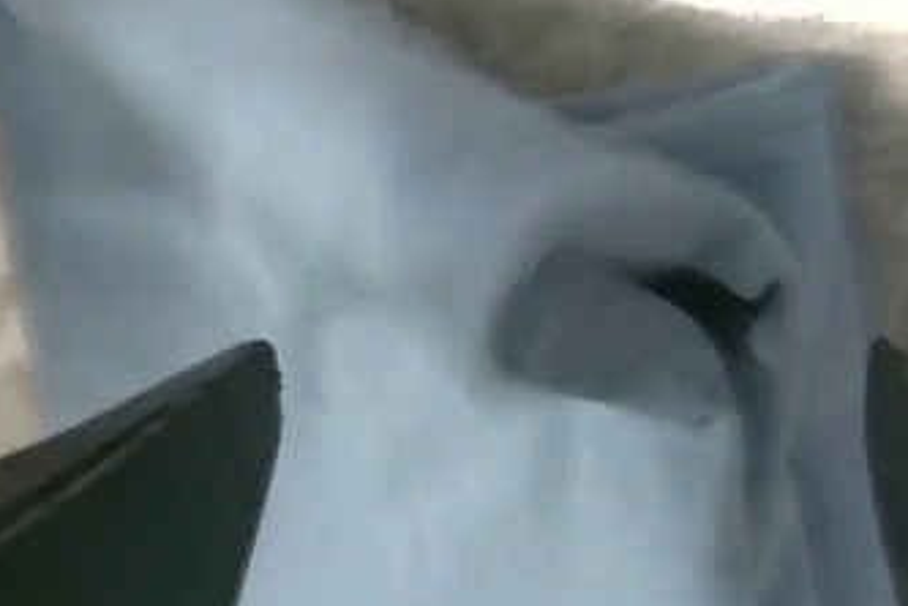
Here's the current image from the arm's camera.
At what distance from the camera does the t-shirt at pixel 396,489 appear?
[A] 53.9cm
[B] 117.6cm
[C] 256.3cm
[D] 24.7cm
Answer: [D] 24.7cm
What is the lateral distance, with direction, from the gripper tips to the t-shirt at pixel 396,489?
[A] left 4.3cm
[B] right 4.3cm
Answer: [A] left 4.3cm
